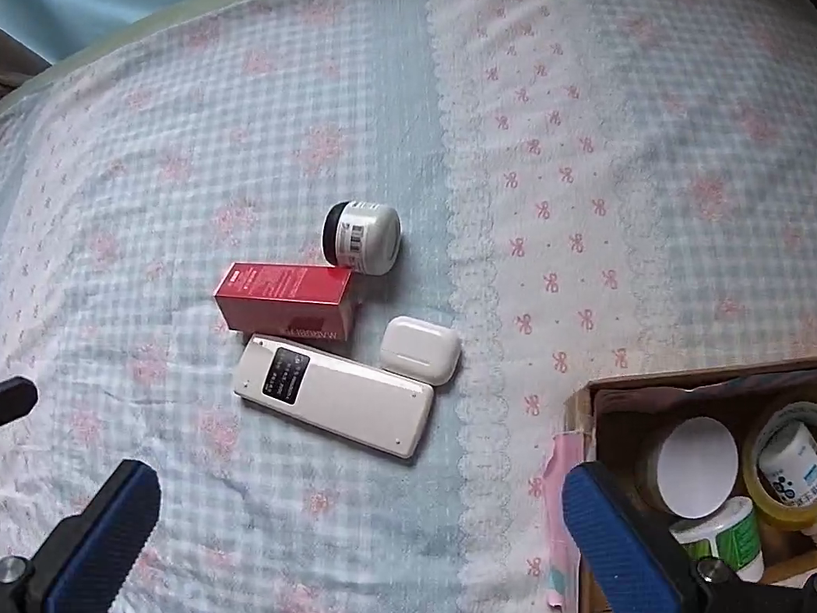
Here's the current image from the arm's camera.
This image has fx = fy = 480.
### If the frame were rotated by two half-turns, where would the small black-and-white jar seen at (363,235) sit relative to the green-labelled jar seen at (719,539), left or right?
left

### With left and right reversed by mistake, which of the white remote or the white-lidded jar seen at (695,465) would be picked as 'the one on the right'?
the white remote

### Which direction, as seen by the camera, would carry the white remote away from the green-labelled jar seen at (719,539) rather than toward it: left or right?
left

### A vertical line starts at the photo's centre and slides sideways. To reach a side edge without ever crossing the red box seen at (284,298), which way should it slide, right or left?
right

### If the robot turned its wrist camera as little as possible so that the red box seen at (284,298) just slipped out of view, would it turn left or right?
right

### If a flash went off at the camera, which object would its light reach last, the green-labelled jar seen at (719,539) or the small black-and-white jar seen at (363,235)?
the small black-and-white jar

